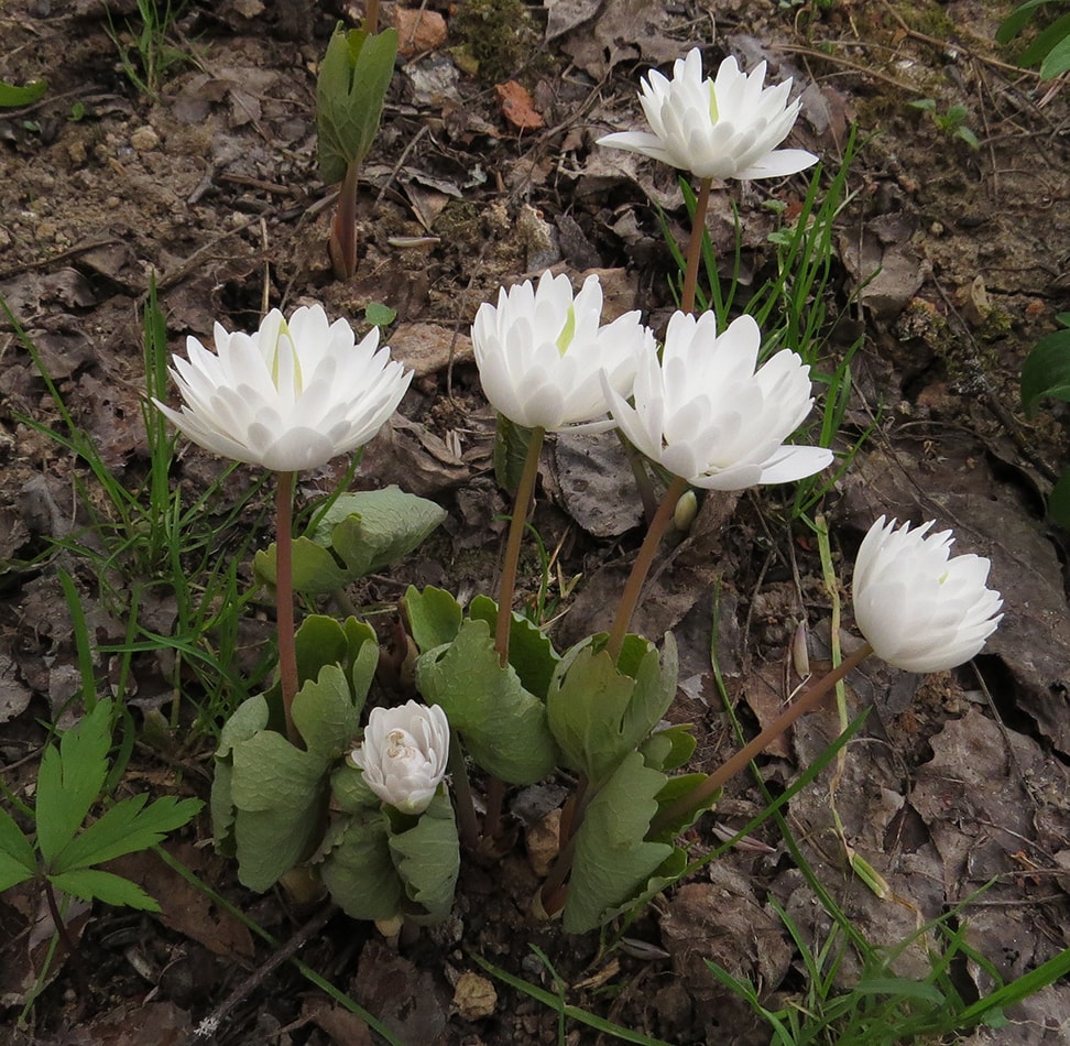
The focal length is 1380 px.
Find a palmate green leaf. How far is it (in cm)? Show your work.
Position in the image: (355, 540)
Opposite edges: (260, 579), (436, 504)
Size in the image = √((436 - 260)² + (579 - 504)²) = 191 px
Real size ≈ 4.2 cm
Depth = focal length · real size / size in the image = 1380 · 4.2 / 191 = 30.3 cm
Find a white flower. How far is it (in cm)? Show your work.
Position in the image: (285, 391)
Opposite edges: (153, 402), (408, 380)
Size in the image = √((408 - 153)² + (402 - 380)²) = 256 px
Real size ≈ 4.7 cm
Depth = focal length · real size / size in the image = 1380 · 4.7 / 256 = 25.3 cm
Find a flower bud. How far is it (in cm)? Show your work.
Position in the image: (404, 754)
Opposite edges: (399, 809), (411, 701)
Size in the image = √((411 - 399)² + (809 - 701)²) = 109 px
Real size ≈ 2.1 cm
Depth = focal length · real size / size in the image = 1380 · 2.1 / 109 = 26.6 cm
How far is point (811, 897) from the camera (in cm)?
34.1
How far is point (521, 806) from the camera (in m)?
0.340
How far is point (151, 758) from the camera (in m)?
0.335
